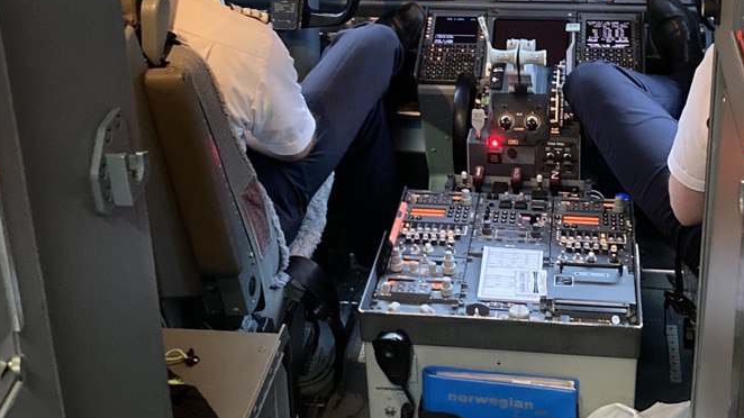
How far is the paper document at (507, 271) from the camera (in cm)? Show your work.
Edges: (479, 274), (545, 274)
Physical size ~ 17.0 cm
Size in the image = 545 - 479 = 66 px
Focal length ~ 1030 px
Distance from the camera = focal length * physical size / size in the image = 1030 * 17.0 / 66 = 265.3 cm
